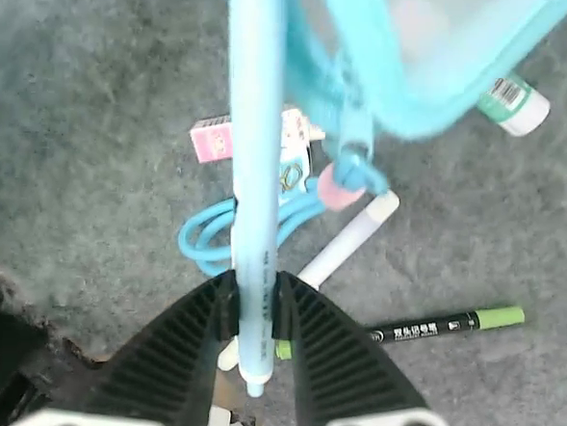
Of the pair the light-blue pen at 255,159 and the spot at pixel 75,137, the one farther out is the spot at pixel 75,137.
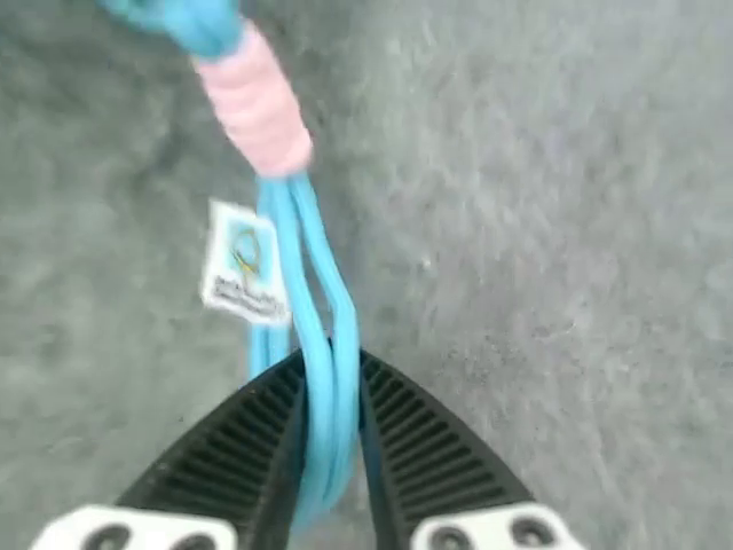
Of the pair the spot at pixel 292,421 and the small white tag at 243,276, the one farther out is the small white tag at 243,276.
